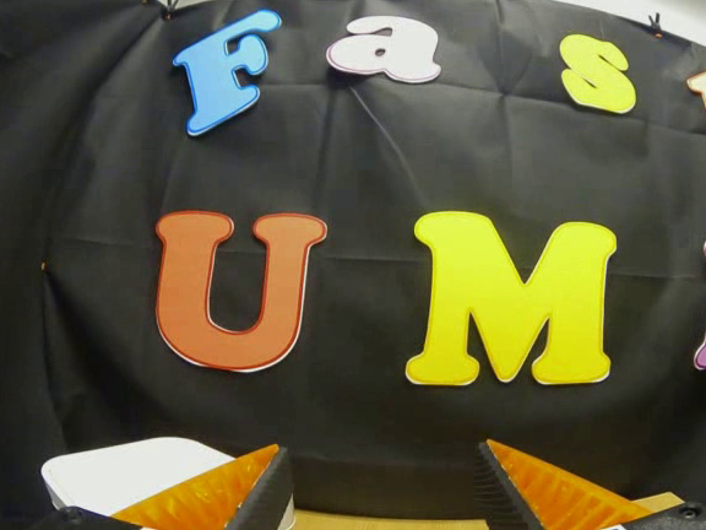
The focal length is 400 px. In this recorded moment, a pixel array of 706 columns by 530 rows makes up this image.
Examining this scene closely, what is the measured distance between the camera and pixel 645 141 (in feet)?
1.826

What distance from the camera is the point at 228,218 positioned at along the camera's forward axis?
62.2cm

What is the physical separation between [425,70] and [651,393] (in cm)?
75.5

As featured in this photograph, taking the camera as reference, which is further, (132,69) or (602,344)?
(132,69)

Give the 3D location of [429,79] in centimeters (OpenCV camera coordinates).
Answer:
(12.8, -38.3, 62.5)

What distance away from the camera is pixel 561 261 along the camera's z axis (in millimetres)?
530

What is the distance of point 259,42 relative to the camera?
2.230 feet

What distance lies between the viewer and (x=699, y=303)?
1.573ft

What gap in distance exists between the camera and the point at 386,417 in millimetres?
540

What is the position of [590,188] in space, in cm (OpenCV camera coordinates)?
(39.1, -15.2, 55.6)

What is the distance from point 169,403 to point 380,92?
0.696 m

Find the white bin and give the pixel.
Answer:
(136, 474)

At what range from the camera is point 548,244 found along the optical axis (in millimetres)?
536

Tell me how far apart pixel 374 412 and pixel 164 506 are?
1.641 ft

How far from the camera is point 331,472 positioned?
0.543 m

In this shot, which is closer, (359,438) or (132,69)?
(359,438)

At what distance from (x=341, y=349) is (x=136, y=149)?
0.584m
